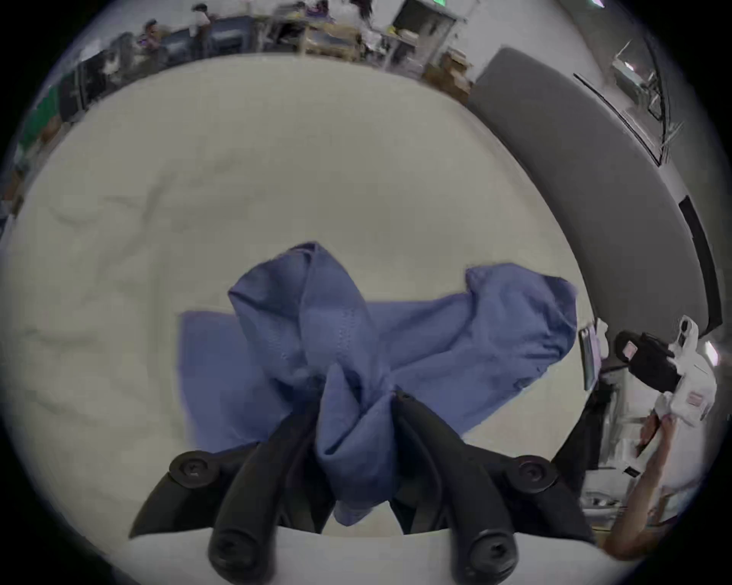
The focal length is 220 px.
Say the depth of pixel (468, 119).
approximately 63.0 cm
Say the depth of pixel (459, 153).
approximately 40.7 cm
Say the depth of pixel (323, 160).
approximately 24.3 cm
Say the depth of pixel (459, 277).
approximately 24.3 cm
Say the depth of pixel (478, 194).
approximately 34.9 cm
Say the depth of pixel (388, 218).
approximately 23.8 cm
